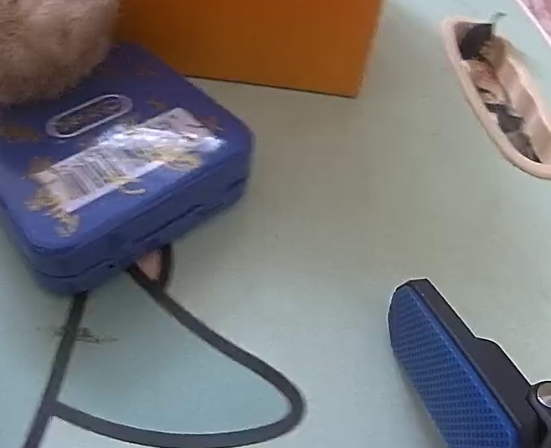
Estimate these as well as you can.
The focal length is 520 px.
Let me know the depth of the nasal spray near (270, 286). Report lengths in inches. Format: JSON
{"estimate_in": null}
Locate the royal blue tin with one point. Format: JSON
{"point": [110, 170]}
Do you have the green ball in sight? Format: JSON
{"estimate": false}
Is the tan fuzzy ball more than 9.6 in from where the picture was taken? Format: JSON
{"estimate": false}
